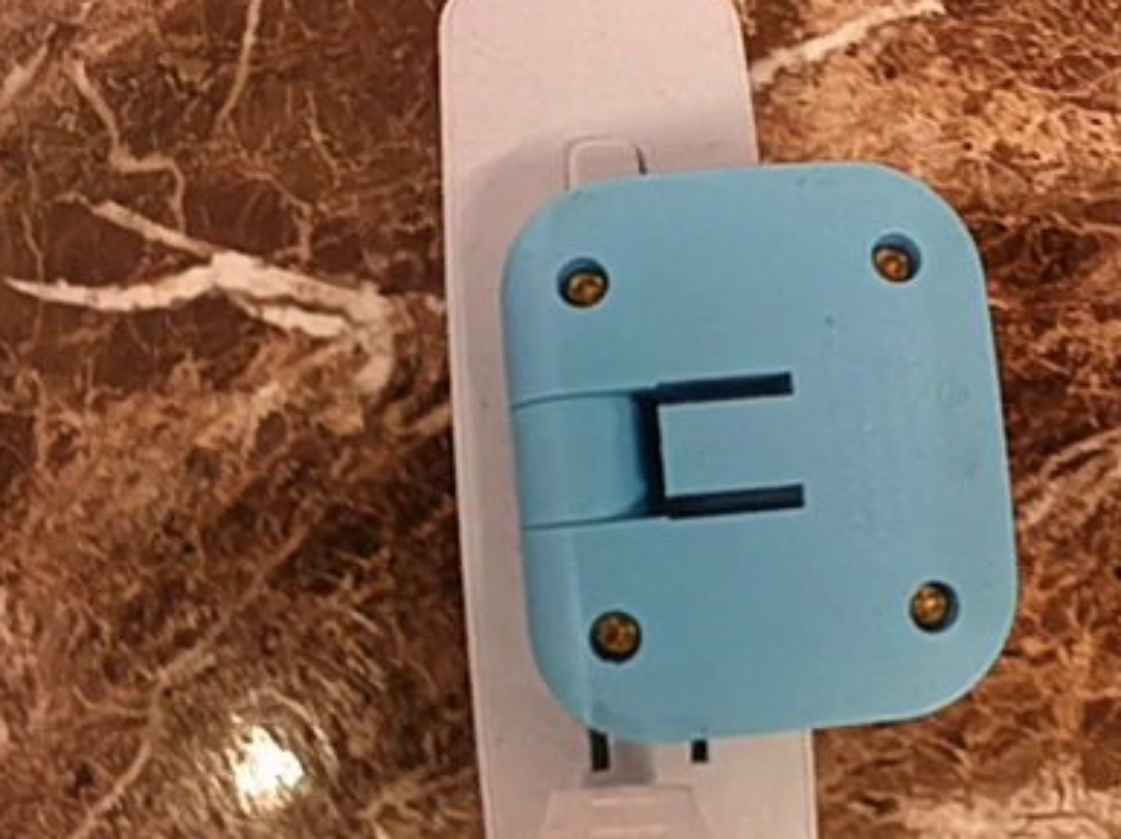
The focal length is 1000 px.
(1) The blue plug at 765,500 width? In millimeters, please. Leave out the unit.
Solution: 53
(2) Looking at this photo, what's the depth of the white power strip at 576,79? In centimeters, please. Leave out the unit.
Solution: 12.0
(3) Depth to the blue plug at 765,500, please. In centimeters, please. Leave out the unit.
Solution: 10.6
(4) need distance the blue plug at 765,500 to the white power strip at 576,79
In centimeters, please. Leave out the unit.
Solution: 6.2
